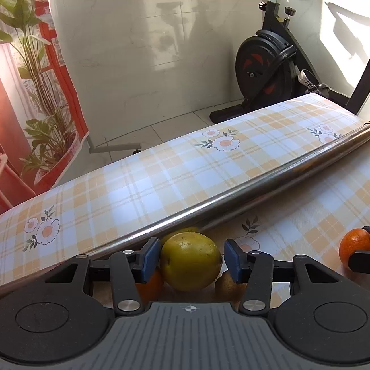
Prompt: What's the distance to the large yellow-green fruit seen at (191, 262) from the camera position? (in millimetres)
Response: About 130 mm.

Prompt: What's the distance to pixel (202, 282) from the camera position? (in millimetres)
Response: About 131 mm.

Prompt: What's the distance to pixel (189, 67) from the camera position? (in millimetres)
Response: About 1161 mm.

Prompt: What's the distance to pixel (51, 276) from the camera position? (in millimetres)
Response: About 70 mm.

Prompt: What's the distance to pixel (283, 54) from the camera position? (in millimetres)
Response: About 772 mm.

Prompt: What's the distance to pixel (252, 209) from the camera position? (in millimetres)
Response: About 209 mm.

